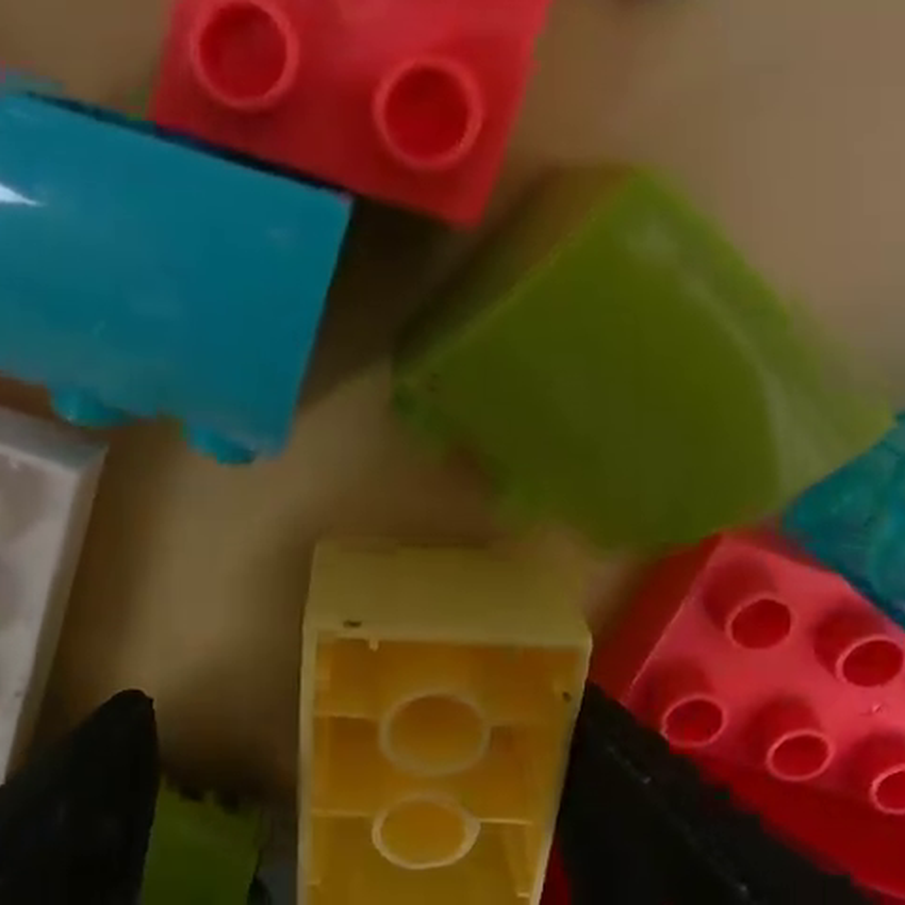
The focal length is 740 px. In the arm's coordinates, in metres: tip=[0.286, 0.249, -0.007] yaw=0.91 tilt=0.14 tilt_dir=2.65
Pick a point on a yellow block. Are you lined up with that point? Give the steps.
Yellow block: pixel (434, 625)
Where the gripper would land: (357, 726)
Gap right in the picture ≈ 0.009 m
Gap up in the picture ≈ 0.018 m
Picture right, in the arm's axes = (cos(yaw), sin(yaw)) = (cos(0.91), sin(0.91)) = (0.614, 0.790)
Picture up, in the arm's axes = (-sin(yaw), cos(yaw)) = (-0.790, 0.614)
Move = gap right · picture right + gap up · picture up = 0.009 · (0.614, 0.790) + 0.018 · (-0.790, 0.614) = (-0.009, 0.018) m
Target = tip + move = (0.286, 0.249) + (-0.009, 0.018) = (0.277, 0.267) m
Distance to move = √((-0.009)² + 0.018²) = 0.02012 m
Lined up (within 0.02 m)? 0.02012 ≥ 0.02, so no
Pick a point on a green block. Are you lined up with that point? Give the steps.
Green block: pixel (640, 378)
Where the gripper would land: (357, 726)
Gap right in the picture ≈ 0.025 m
Gap up in the picture ≈ 0.049 m
Picture right, in the arm's axes = (cos(yaw), sin(yaw)) = (cos(0.91), sin(0.91)) = (0.614, 0.790)
Picture up, in the arm's axes = (-sin(yaw), cos(yaw)) = (-0.790, 0.614)
Move = gap right · picture right + gap up · picture up = 0.025 · (0.614, 0.790) + 0.049 · (-0.790, 0.614) = (-0.023, 0.050) m
Target = tip + move = (0.286, 0.249) + (-0.023, 0.050) = (0.263, 0.299) m
Distance to move = √((-0.023)² + 0.050²) = 0.055 m
Lined up (within 0.02 m)? 0.055 ≥ 0.02, so no
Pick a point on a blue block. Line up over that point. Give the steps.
Blue block: pixel (140, 264)
Where the gripper would land: (357, 726)
Gap right in the picture ≈ -0.018 m
Gap up in the picture ≈ 0.059 m
Picture right, in the arm's axes = (cos(yaw), sin(yaw)) = (cos(0.91), sin(0.91)) = (0.614, 0.790)
Picture up, in the arm's axes = (-sin(yaw), cos(yaw)) = (-0.790, 0.614)
Move = gap right · picture right + gap up · picture up = -0.018 · (0.614, 0.790) + 0.059 · (-0.790, 0.614) = (-0.058, 0.022) m
Target = tip + move = (0.286, 0.249) + (-0.058, 0.022) = (0.228, 0.271) m
Distance to move = √((-0.058)² + 0.022²) = 0.062 m
Lined up before the move (within 0.02 m)? 0.062 ≥ 0.02, so no
